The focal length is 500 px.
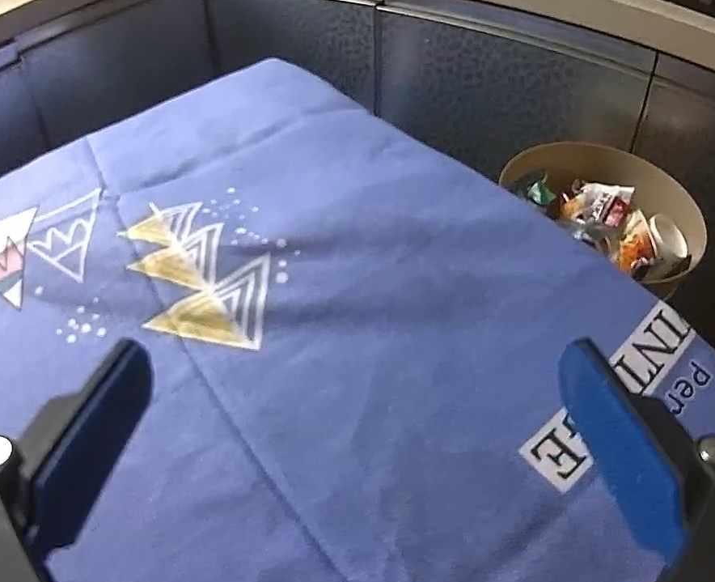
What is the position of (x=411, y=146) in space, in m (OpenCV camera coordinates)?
(0.045, -0.119, 0.400)

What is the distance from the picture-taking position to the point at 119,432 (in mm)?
95

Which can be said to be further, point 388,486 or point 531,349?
point 531,349

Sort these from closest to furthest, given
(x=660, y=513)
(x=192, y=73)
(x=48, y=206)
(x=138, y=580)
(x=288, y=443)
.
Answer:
(x=660, y=513), (x=138, y=580), (x=288, y=443), (x=48, y=206), (x=192, y=73)

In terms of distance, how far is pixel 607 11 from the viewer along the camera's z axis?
424mm

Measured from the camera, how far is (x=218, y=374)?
0.274 m

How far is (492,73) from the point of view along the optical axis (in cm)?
56.9

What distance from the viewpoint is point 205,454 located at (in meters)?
0.244

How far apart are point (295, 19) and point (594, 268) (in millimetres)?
621

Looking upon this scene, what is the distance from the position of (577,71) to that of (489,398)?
0.429m

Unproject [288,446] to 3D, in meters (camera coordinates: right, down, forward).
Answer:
(-0.035, 0.081, 0.249)

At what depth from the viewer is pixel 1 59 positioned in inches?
20.69

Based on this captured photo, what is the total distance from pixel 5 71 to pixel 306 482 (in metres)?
0.702

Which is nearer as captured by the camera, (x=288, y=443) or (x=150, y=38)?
(x=288, y=443)

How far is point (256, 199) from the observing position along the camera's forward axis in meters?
0.355

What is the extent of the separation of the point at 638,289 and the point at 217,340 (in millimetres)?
273

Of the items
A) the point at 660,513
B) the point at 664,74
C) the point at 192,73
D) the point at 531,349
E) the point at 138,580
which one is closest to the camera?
the point at 660,513

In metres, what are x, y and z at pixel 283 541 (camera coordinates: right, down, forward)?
(-0.034, 0.122, 0.217)

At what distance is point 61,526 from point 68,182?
390 millimetres

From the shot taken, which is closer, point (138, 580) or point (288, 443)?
point (138, 580)

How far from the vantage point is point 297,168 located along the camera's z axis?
1.247ft

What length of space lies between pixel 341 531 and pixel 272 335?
0.121m

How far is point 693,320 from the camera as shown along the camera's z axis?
58.4 cm
